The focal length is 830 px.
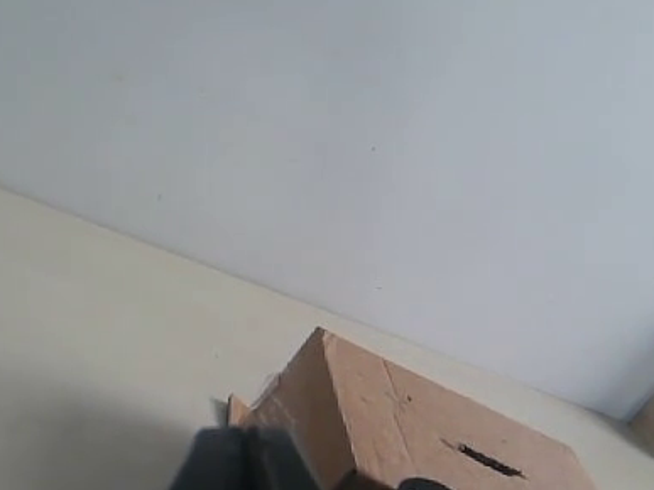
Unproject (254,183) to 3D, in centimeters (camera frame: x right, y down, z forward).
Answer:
(-6.5, -5.5, 73.8)

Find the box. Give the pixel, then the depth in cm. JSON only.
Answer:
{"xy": [382, 408], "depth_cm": 44.8}

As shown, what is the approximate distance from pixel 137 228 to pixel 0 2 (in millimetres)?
220

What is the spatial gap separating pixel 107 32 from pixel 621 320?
0.643 meters

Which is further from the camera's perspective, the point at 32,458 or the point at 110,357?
the point at 110,357

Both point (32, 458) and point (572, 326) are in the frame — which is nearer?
point (32, 458)

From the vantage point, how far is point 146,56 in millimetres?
651

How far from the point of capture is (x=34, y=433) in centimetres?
43.7

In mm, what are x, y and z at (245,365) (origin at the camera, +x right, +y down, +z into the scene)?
(-63, 94, 639)

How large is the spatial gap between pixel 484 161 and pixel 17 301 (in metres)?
0.452

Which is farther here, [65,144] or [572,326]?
[572,326]

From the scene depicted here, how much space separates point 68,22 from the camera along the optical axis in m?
0.620

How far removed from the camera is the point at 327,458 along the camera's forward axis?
1.305ft

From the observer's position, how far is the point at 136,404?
1.683 ft

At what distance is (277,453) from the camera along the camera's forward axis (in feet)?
0.343

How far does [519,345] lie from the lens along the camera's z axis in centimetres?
94.0

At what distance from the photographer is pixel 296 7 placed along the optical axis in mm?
667

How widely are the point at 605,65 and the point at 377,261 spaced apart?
10.52 inches
